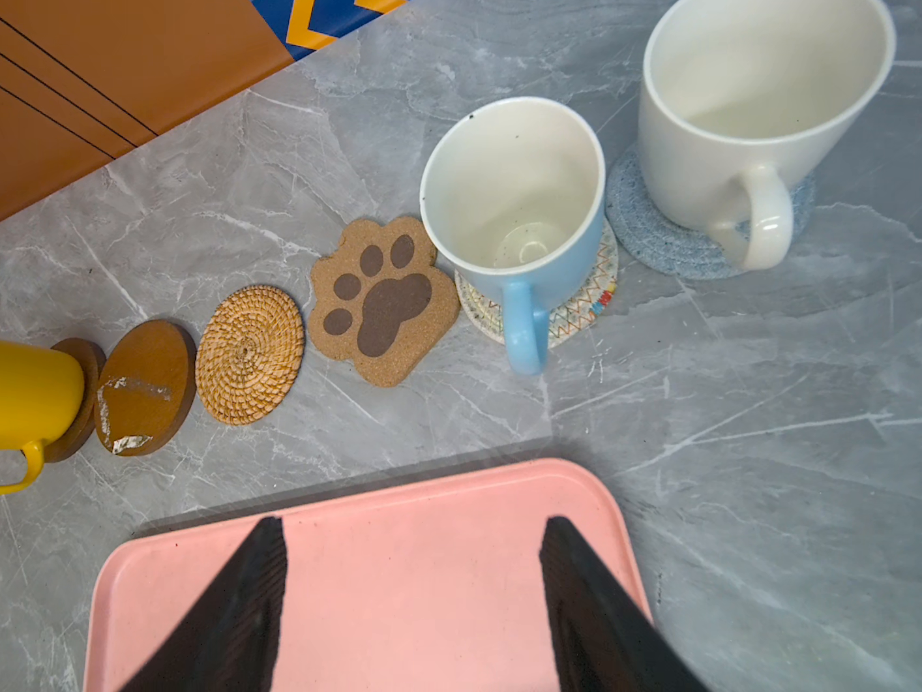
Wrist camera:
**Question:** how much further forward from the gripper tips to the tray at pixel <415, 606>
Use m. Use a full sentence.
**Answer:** Only counting the approach direction, the tray at pixel <415, 606> is forward of the fingertip plane by 0.09 m.

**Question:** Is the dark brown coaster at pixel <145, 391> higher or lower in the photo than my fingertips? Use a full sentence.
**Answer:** The dark brown coaster at pixel <145, 391> is higher in the photo.

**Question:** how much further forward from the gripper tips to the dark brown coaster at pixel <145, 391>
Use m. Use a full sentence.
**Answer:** Only counting the approach direction, the dark brown coaster at pixel <145, 391> is forward of the fingertip plane by 0.24 m.

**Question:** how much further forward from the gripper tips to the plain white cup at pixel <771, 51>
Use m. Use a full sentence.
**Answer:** Only counting the approach direction, the plain white cup at pixel <771, 51> is forward of the fingertip plane by 0.17 m.

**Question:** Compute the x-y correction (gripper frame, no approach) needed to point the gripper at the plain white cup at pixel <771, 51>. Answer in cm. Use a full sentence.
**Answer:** To line the gripper up with the plain white cup at pixel <771, 51> in its own frame, it should move 17 cm to the right and 9 cm up.

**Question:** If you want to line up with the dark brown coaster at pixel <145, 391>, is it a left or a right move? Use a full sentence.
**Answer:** In the photo, the dark brown coaster at pixel <145, 391> is found to the left of the gripper.

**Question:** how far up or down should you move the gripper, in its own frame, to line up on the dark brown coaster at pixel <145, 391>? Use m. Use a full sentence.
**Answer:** The up/down offset of the dark brown coaster at pixel <145, 391> from the tool axis, in the end effector's frame, is 0.16 m down.

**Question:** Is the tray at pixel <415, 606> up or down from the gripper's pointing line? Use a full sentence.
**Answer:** For pointing at the tray at pixel <415, 606>, the required vertical shift in the gripper's own frame is down.

